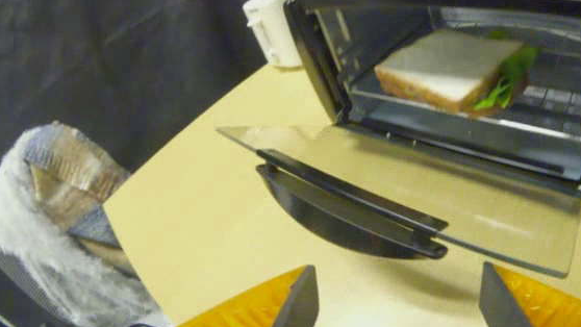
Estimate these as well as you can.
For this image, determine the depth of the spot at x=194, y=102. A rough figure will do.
Its depth is about 99 centimeters.
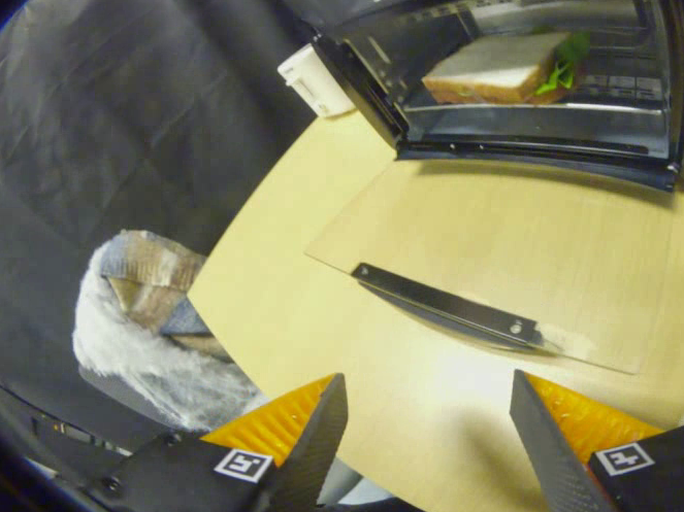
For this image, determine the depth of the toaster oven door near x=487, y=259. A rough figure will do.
Its depth is about 25 centimeters.
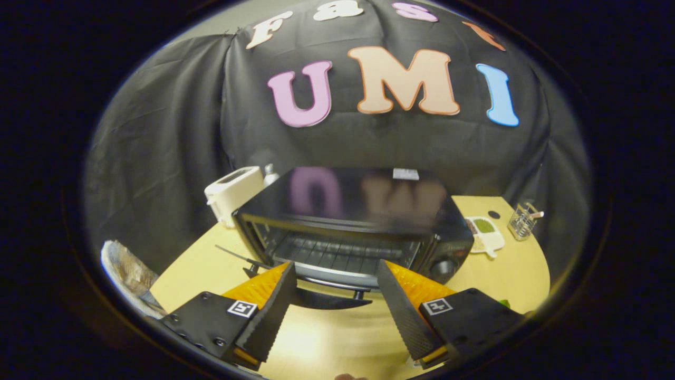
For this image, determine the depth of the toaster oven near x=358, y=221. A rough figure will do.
Its depth is about 19 centimeters.
